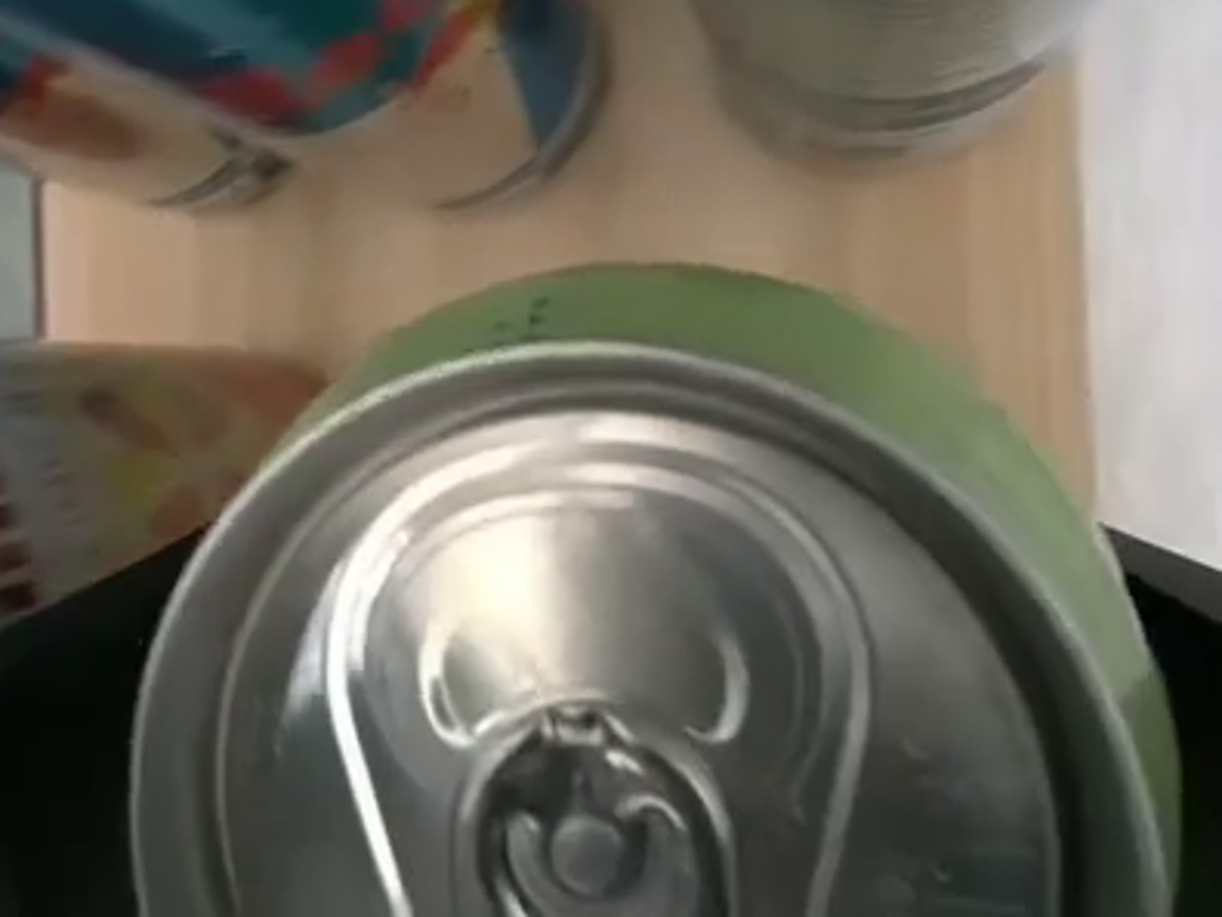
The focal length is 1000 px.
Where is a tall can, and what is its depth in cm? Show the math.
Pixel: (649, 628)
Edges: (177, 591), (1124, 591)
Span in pixels = 1124 - 177 = 947 px
True span ≈ 6.9 cm
Distance = focal length × true span / span in pixels = 1000 × 6.9 / 947 = 7.3 cm
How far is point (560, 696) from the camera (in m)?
0.07
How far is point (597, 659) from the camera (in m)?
0.07
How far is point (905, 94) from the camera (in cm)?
11.5
